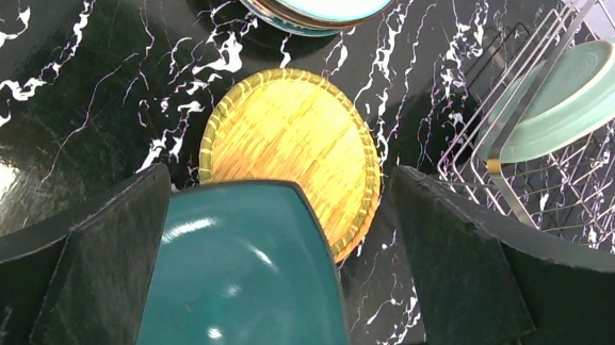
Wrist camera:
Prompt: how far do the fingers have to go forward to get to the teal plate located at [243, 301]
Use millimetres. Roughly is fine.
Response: 13 mm.

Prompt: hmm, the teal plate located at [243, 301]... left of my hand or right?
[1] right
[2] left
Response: 2

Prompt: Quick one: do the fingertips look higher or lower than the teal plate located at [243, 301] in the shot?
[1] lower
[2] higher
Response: 2

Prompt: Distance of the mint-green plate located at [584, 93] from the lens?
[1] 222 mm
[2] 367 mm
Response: 2

